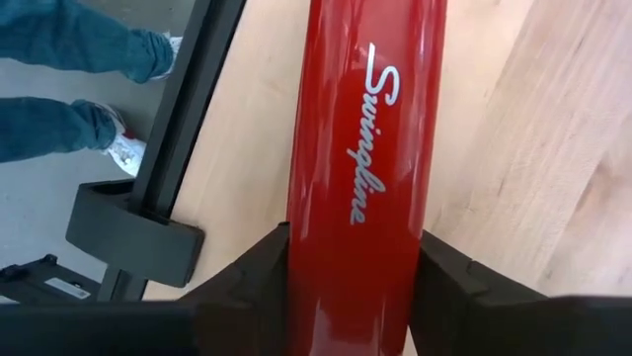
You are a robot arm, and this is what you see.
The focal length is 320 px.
Question: Find the distance between point 155,272 and the camera.
Answer: 129 millimeters or so.

Question: Find the distance between the red stapler at pixel 365,168 and the camera.
Answer: 67 millimeters or so.

Question: Find the distance between point 154,14 and the camera.
Answer: 943 millimeters or so.

Question: Find the distance between point 616,40 and the camera.
Answer: 112 millimeters or so.

